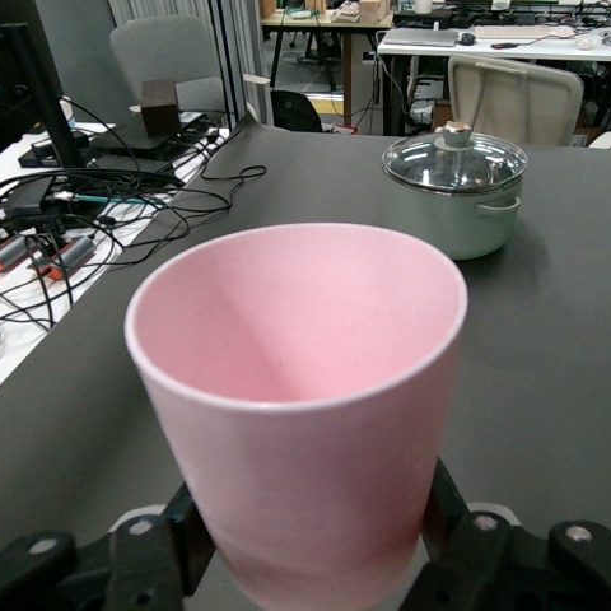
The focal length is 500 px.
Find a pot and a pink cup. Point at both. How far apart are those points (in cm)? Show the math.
Pot: pixel (455, 185), depth ≈ 74.7 cm
Pink cup: pixel (293, 349), depth ≈ 14.5 cm
Difference in the image plane ≈ 26.4 cm
Depth difference = 74.7 - 14.5 = 60.2 cm
Distance = sqrt(difference in the image plane^2 + depth difference^2) = sqrt(26.4^2 + 60.2^2) = 65.7 cm
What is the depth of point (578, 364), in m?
0.66
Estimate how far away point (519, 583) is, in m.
0.10
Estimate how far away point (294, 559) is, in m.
0.10
